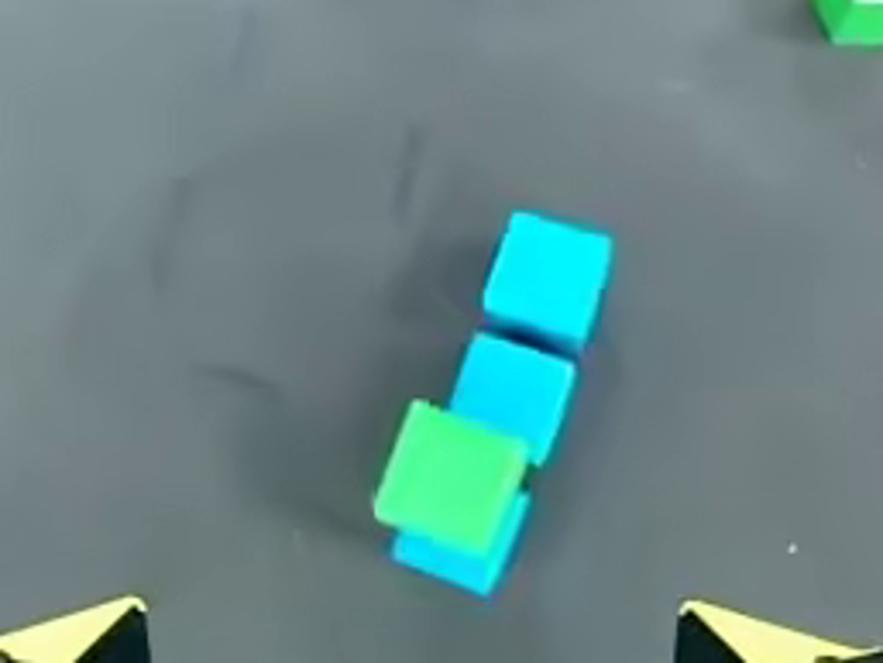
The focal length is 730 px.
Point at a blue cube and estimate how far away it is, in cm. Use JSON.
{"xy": [554, 266], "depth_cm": 20.1}
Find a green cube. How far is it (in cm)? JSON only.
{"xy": [455, 472], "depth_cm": 17.0}
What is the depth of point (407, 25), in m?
0.256
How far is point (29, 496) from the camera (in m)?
0.263
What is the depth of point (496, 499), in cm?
16.7
